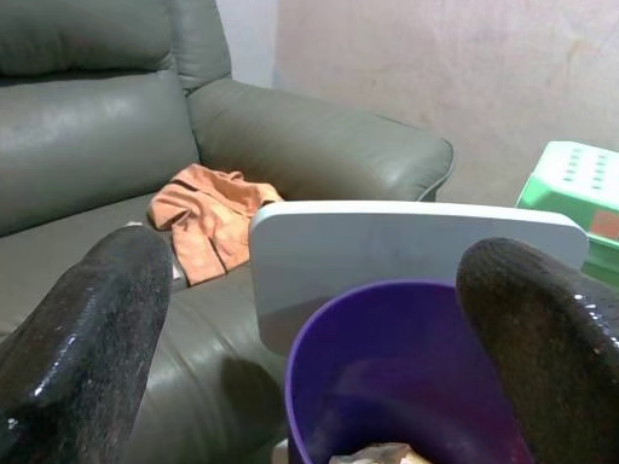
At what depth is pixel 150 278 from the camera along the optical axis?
0.086 metres

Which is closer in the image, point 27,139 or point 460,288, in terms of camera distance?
point 460,288

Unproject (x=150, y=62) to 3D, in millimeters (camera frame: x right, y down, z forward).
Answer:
(-316, -338, 950)

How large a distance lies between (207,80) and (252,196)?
0.359m

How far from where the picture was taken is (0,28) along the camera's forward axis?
2.547 ft

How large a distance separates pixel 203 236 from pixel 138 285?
731 mm

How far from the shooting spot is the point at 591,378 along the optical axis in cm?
6.6

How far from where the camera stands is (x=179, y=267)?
75.2 cm

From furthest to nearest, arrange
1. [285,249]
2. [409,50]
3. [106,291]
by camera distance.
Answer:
[409,50]
[285,249]
[106,291]

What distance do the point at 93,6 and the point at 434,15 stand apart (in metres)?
0.741

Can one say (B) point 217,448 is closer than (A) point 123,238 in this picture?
No

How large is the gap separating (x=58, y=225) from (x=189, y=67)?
1.423ft

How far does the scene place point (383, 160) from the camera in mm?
838

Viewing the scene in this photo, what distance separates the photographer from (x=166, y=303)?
0.098 metres

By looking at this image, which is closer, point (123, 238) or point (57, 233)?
point (123, 238)

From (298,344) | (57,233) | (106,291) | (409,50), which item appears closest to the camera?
(106,291)

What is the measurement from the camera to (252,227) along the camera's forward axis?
1.645ft

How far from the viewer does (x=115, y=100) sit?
0.893 metres

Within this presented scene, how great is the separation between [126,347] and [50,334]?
14 mm

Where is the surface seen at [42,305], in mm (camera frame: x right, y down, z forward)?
(-37, 10, 67)

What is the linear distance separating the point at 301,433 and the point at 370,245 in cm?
19.8

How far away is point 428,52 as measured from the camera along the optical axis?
46.01 inches

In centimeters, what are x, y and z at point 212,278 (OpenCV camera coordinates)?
(-15.0, 7.2, 75.1)
